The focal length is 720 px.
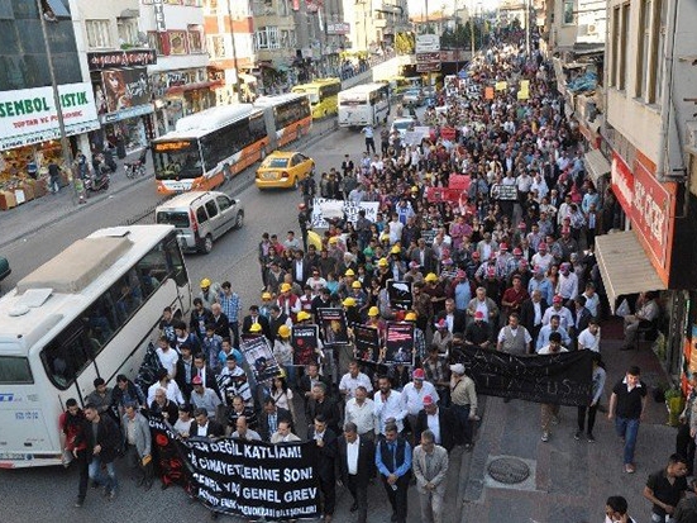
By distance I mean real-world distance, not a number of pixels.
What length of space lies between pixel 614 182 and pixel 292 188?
17.3 m

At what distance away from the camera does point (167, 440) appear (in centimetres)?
1017

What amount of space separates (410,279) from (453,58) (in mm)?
65213

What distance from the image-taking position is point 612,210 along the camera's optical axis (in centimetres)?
1794

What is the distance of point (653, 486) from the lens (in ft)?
26.2

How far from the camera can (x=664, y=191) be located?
1044cm

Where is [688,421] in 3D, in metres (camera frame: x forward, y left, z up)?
(9.61, -4.50, -2.11)

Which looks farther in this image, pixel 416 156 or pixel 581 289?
pixel 416 156

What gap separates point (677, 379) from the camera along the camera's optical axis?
11841mm

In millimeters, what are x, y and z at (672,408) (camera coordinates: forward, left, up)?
(10935, -4876, -2210)

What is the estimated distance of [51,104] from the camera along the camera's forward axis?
35.8 metres

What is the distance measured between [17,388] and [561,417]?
8.26m

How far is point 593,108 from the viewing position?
68.2 ft

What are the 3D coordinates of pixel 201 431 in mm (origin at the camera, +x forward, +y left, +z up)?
(9882, 2019, -2332)

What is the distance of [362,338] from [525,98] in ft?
99.5

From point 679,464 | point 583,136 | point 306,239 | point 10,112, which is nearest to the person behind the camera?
point 679,464

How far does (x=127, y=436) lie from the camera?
34.4 ft

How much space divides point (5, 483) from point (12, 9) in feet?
94.0

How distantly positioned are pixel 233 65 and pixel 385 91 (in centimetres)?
1722

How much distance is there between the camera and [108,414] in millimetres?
10528

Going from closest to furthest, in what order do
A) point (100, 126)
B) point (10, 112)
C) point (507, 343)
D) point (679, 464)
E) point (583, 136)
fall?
point (679, 464) → point (507, 343) → point (583, 136) → point (10, 112) → point (100, 126)

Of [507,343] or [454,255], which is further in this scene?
[454,255]

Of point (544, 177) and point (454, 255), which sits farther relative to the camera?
point (544, 177)
